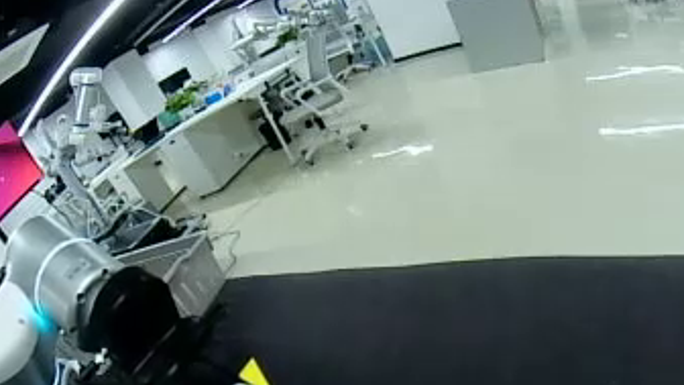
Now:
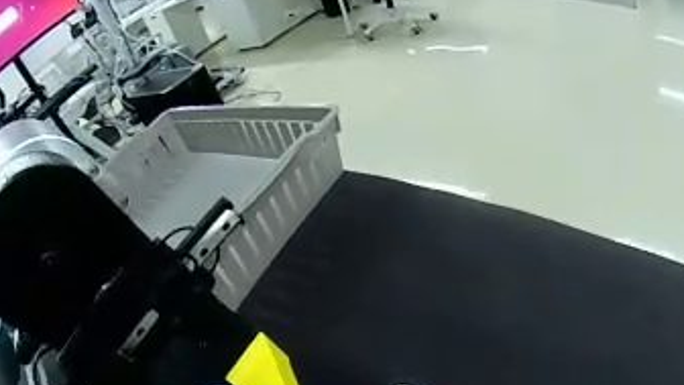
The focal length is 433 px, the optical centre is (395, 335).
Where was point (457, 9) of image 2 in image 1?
[387, 113]
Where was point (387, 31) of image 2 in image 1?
[326, 152]
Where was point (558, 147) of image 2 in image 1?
[489, 216]
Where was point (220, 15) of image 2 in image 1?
[177, 166]
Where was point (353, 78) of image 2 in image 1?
[305, 201]
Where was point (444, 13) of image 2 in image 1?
[374, 120]
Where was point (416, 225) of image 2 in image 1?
[267, 301]
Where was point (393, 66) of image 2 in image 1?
[335, 183]
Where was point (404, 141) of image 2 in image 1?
[351, 251]
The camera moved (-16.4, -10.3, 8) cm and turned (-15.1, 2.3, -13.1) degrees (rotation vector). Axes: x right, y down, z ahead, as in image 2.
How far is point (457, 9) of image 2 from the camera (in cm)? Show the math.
Same point in image 1: (387, 113)
Lens distortion: too large to triangulate
Depth ≈ 256.0 cm
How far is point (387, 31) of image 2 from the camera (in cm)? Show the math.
Same point in image 1: (326, 152)
Lens distortion: too large to triangulate
Depth ≈ 247.5 cm
